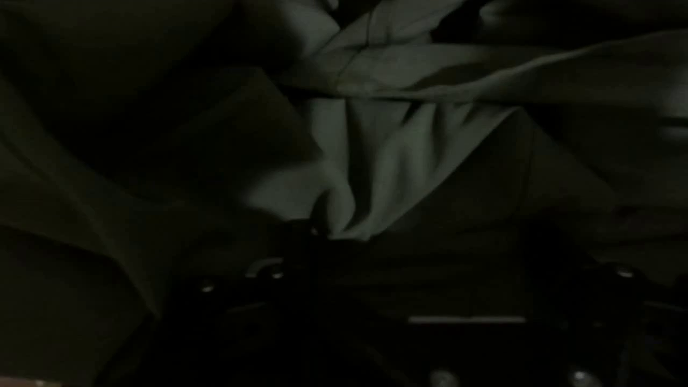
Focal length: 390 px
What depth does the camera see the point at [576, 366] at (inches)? It's 2.8 inches away.
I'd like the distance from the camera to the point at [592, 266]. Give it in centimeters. It's 12.3 centimeters away.
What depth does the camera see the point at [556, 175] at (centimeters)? Its depth is about 14.4 centimeters.
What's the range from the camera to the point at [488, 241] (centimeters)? I'd say 15.3 centimeters.
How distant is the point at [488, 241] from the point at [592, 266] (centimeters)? Somewhere around 3.7 centimeters.
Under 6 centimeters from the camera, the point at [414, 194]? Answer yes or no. No.
